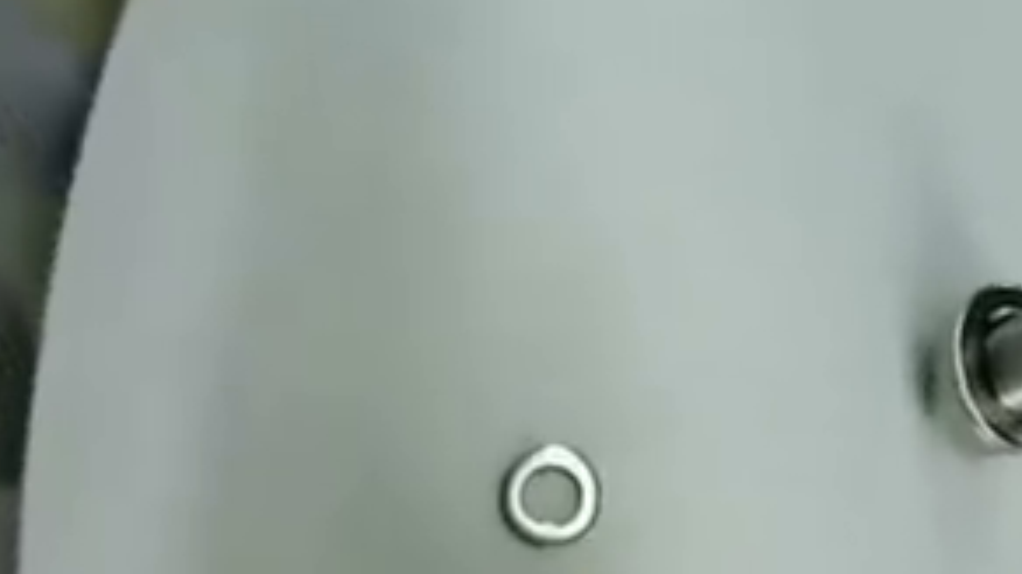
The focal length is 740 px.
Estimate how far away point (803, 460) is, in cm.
13.3
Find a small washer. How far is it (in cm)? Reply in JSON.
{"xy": [547, 460], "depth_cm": 13.7}
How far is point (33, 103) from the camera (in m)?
0.17
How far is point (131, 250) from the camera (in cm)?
15.7
